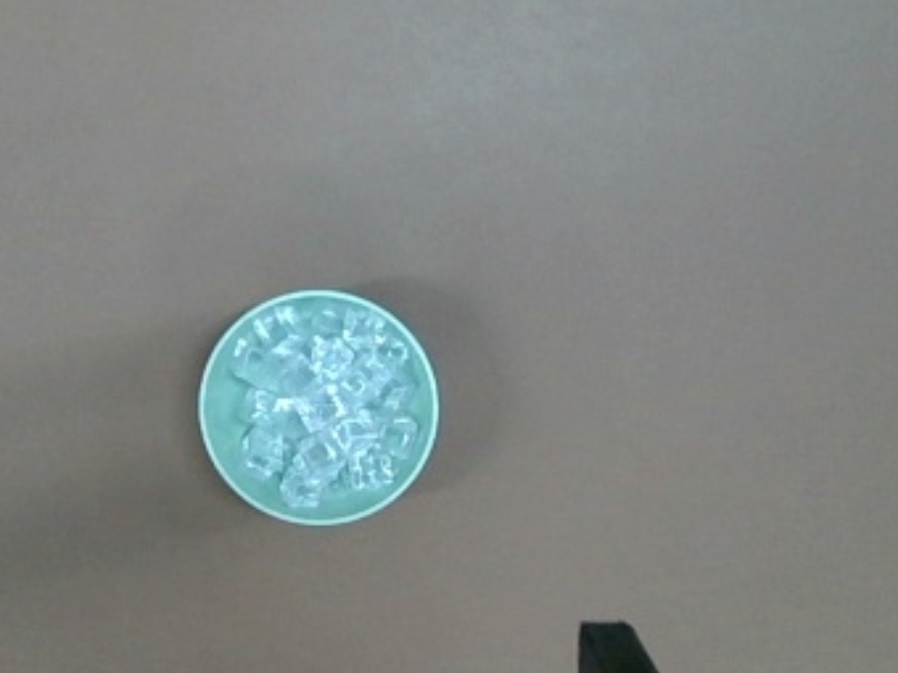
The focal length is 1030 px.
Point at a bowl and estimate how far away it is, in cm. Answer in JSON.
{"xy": [223, 362], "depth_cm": 57.9}
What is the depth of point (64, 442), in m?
0.631
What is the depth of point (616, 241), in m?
0.608
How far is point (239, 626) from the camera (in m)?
0.641
